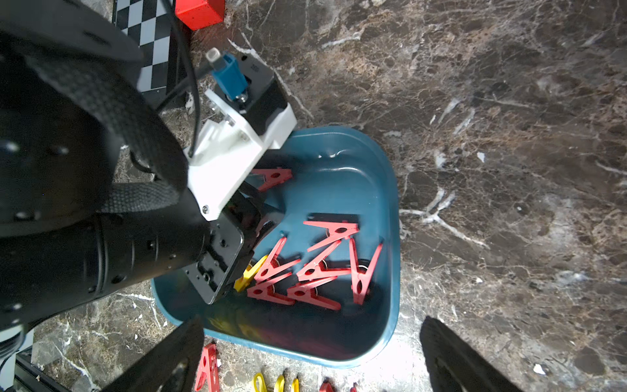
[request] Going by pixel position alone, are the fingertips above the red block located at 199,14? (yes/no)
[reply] No
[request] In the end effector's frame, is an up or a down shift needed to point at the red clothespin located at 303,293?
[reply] Down
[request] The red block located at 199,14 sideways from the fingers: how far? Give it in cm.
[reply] Left by 14.9 cm
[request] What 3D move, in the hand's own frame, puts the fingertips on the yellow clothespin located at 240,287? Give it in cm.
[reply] Left by 8.1 cm, down by 10.7 cm and forward by 12.1 cm
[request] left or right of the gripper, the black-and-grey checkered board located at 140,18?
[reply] Left
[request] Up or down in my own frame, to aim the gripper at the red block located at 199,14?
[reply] Up
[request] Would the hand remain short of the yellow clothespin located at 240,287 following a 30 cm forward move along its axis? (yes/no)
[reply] No
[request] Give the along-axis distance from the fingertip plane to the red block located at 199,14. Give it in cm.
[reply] ~29.9 cm
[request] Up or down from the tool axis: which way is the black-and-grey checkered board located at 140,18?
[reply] Up
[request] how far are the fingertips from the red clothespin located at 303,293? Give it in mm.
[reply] ~138 mm
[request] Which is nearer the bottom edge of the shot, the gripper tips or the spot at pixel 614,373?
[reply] The spot at pixel 614,373
